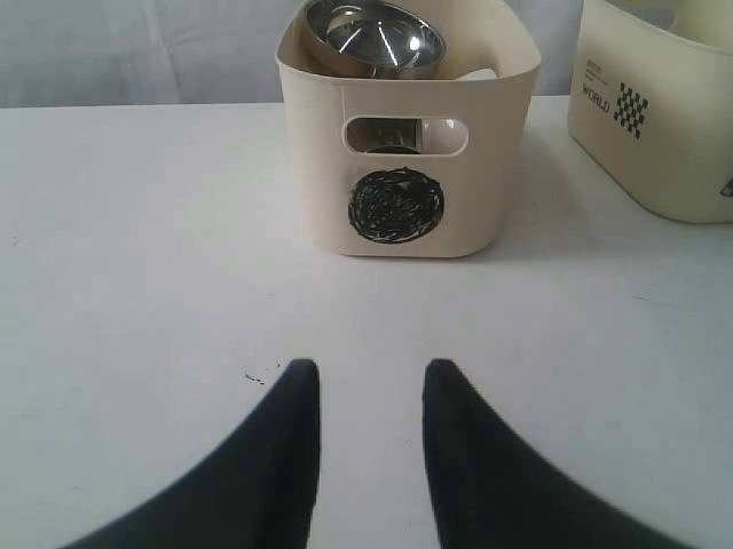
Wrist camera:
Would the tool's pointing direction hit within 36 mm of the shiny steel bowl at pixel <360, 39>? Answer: no
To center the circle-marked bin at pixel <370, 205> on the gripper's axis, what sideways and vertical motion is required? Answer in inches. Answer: 0.1 in right; 1.4 in down
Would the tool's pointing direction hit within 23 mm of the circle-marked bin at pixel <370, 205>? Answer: no
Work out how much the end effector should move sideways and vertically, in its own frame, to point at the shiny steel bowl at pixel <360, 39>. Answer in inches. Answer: 0.2 in left; 2.8 in up
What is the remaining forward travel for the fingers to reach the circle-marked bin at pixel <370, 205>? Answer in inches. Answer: about 10.8 in
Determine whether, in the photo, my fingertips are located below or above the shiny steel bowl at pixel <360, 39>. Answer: below
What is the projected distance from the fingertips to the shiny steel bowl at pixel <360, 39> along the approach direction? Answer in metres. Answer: about 0.414 m
